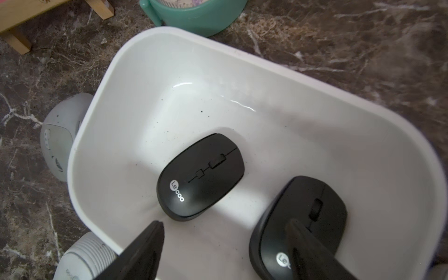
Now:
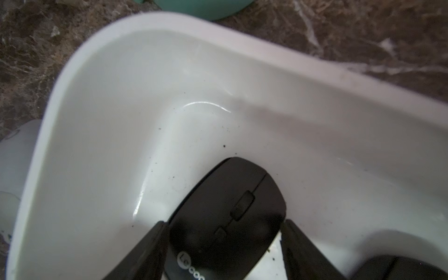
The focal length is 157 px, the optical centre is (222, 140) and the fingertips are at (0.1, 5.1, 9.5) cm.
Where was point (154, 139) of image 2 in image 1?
[157, 106]
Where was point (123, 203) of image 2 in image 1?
[132, 145]
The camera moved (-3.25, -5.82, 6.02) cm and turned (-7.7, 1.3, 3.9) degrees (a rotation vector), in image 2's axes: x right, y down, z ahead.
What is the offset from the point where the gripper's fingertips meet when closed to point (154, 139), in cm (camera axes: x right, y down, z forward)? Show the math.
In image 1: (157, 106)
Lens distortion: small, but non-square pixels can throw off triangulation
Depth by eye: about 12.2 cm
Right of the camera = (x - centre x) * depth / focal length = (154 - 222) * 12.2 / 157 = -5.3 cm
Down from the camera = (y - centre y) * depth / focal length = (139 - 140) * 12.2 / 157 = -0.1 cm
From the fingertips = (right, down, depth) - fingertips = (-5.3, -0.1, 12.2) - (0.1, 5.1, 9.5) = (-5.4, -5.2, 2.7) cm
Between the fingers? no
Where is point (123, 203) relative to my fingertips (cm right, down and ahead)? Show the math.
In image 1: (132, 145)
Lens distortion: small
Without the rotation = (132, 145) rotated by (7.7, -1.3, -3.9) degrees = (127, 130)
Disparity in y = 130 - 203 = -73 px
Pixels from centre = 130 - 140 = -10 px
Depth = (focal length * move down - pixels from centre * move ahead) / disparity = (157 * (-5.82) - (-10) * 6.02) / (-73) = (-913.74 - (-60.2)) / (-73) = -853.54 / (-73) = 11.7 cm
Right of the camera: about -7.4 cm
Down from the camera: about 4.4 cm
From the fingertips = (right, down, depth) - fingertips = (-7.4, 4.4, 11.7) - (0.1, 5.1, 9.5) = (-7.5, -0.7, 2.2) cm
Between the fingers? no
